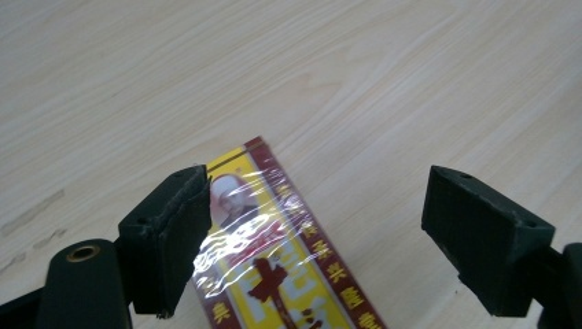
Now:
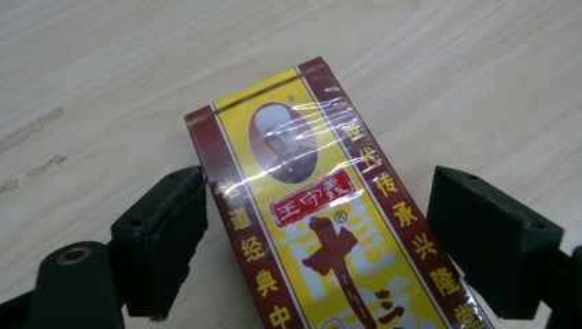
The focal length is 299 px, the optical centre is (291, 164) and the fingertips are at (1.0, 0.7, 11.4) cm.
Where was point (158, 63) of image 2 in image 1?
[141, 147]
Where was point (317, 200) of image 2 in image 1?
[258, 245]
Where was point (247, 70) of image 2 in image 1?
[212, 147]
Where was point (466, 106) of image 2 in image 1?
[380, 159]
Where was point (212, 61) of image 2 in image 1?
[183, 141]
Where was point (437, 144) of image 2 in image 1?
[358, 192]
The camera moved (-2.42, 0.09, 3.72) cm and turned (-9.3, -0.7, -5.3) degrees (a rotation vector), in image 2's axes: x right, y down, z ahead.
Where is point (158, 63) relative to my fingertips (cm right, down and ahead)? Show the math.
Same point in image 1: (141, 147)
Lens distortion: small
Corrected for the turn = (141, 147) rotated by (9.3, 0.7, 5.3) degrees = (146, 84)
Disparity in y = 84 - 63 = 21 px
Pixels from centre = 84 - 164 = -80 px
Depth = (focal length · move down - pixels from centre · move ahead) / disparity = (299 · 0.09 - (-80) · 3.72) / 21 = (26.91 - (-297.6)) / 21 = 324.51 / 21 = 15.5 cm
Right of the camera = (x - centre x) · depth / focal length = (158 - 291) · 15.5 / 299 = -6.9 cm
Down from the camera = (y - centre y) · depth / focal length = (63 - 164) · 15.5 / 299 = -5.2 cm
From the fingertips = (right, down, depth) - fingertips = (-6.9, -5.2, 15.5) - (1.0, 0.7, 11.4) = (-7.9, -5.9, 4.1) cm
Would closing now pinch that exact spot? no
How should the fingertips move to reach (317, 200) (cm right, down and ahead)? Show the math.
Same point in image 1: (258, 245)
Lens distortion: small
Corrected for the turn = (258, 245) rotated by (9.3, 0.7, 5.3) degrees = (258, 192)
Disparity in x = 258 - 317 = -59 px
Pixels from centre = 258 - 291 = -33 px
Depth = (focal length · move right - pixels from centre · move ahead) / disparity = (299 · (-2.42) - (-33) · 3.72) / (-59) = (-723.58 - (-122.76)) / (-59) = -600.82 / (-59) = 10.2 cm
Right of the camera = (x - centre x) · depth / focal length = (317 - 291) · 10.2 / 299 = 0.9 cm
Down from the camera = (y - centre y) · depth / focal length = (200 - 164) · 10.2 / 299 = 1.2 cm
From the fingertips = (right, down, depth) - fingertips = (0.9, 1.2, 10.2) - (1.0, 0.7, 11.4) = (-0.1, 0.5, -1.2) cm
Would closing now pinch that exact spot? yes
